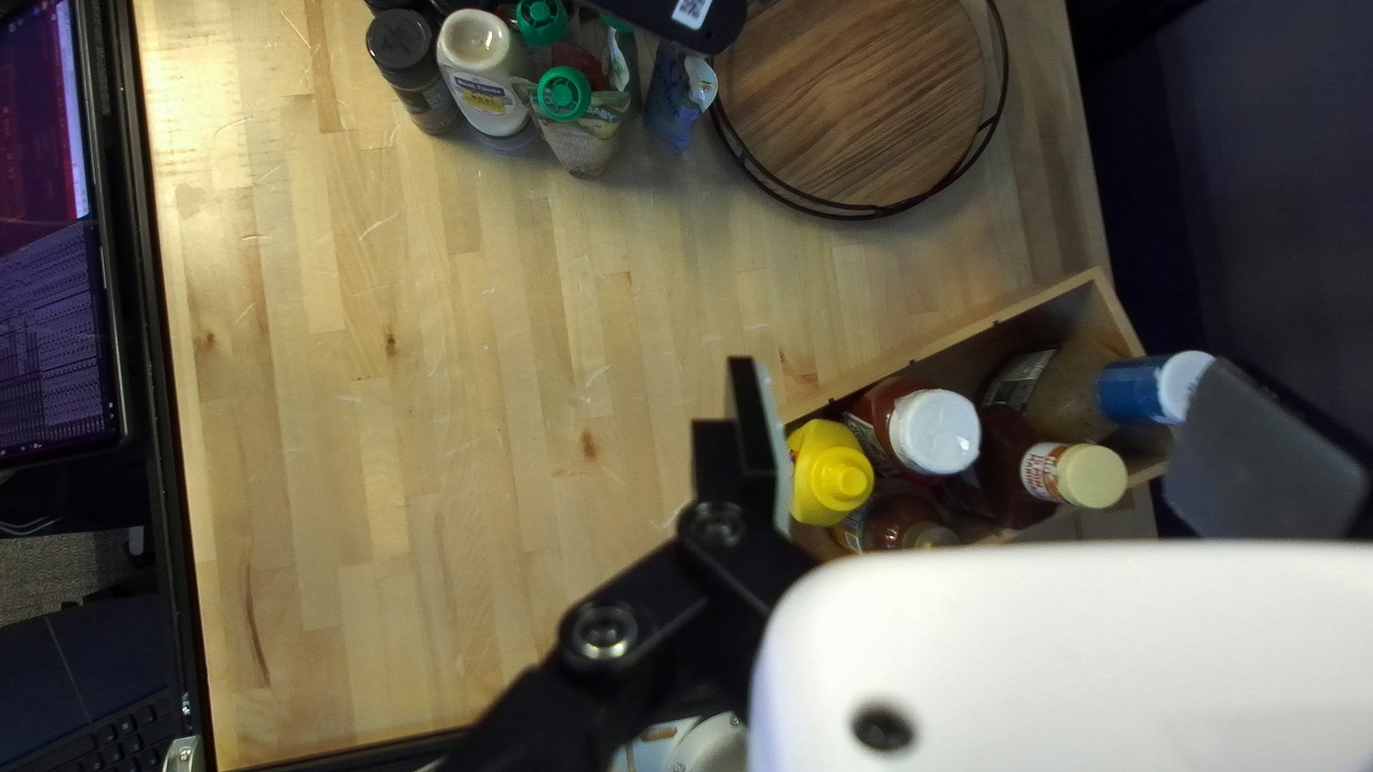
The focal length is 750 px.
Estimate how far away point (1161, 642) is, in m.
0.08
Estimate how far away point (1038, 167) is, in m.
0.64
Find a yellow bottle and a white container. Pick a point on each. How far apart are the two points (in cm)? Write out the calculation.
Yellow bottle: at (832, 478), depth ~ 44.6 cm
White container: at (483, 54), depth ~ 47.6 cm
Difference in the image plane ~ 34.1 cm
Depth difference = 47.6 - 44.6 = 3.0 cm
Straight-line distance = sqrt(difference in the image plane**2 + depth difference**2) = sqrt(34.1**2 + 3.0**2) = 34.2 cm
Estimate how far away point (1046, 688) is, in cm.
7.2
